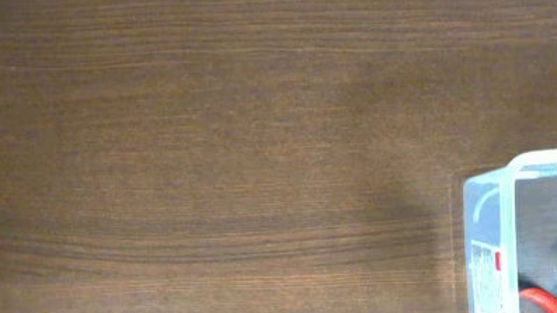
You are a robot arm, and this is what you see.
Work out how far the point at [142, 244] is from the camera's viewpoint. Use cm. Round it. 37
For this image, determine the depth of the point at [435, 40]. Use cm. Round it. 37
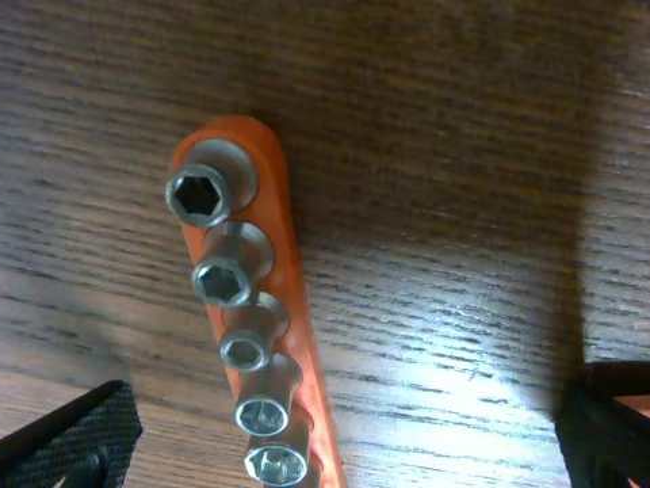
Work out how far the point at [511, 274] is from the camera's viewpoint. Use cm. Round it. 8
For this image, determine the depth of the point at [577, 434]. Use cm. Round it. 9
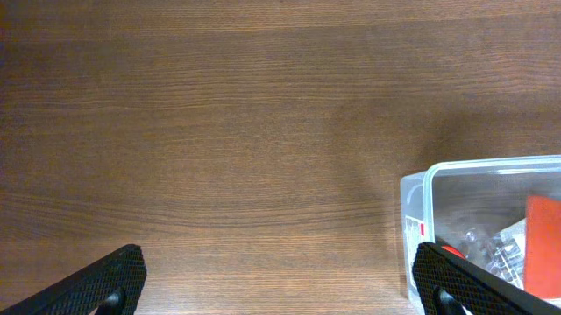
Work out how far the point at [272, 113] is from the camera's viewpoint. Use cm. Round it. 38
For this image, determine the depth of the point at [434, 216]. Use cm. Round it. 36
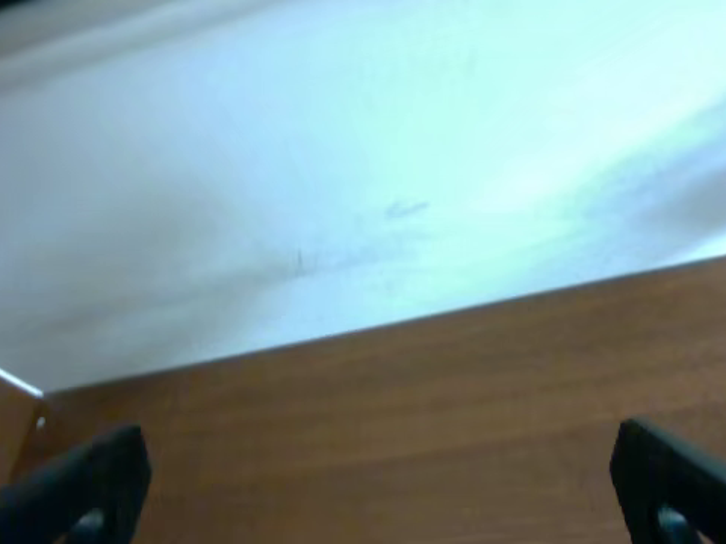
Work out how far the point at [569, 429] is from the camera's viewpoint. Use cm. Round it. 44
For this image, determine the depth of the point at [451, 163]. Use cm. Round it. 40
